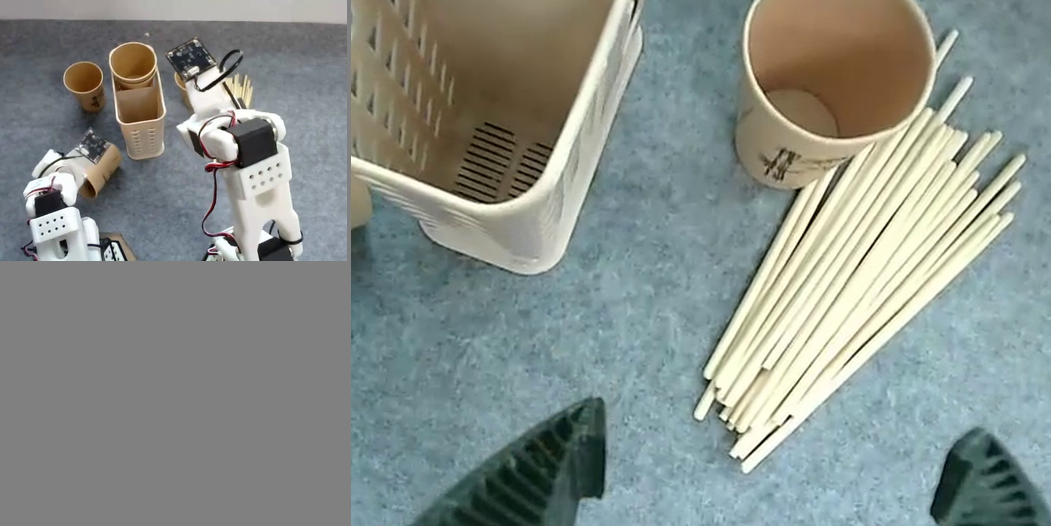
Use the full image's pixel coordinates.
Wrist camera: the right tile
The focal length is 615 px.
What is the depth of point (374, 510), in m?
0.29
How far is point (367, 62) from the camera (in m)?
0.20
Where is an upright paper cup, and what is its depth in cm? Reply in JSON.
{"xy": [839, 46], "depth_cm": 27.7}
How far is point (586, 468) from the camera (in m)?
0.12
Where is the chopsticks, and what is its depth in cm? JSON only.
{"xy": [853, 265], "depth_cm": 30.8}
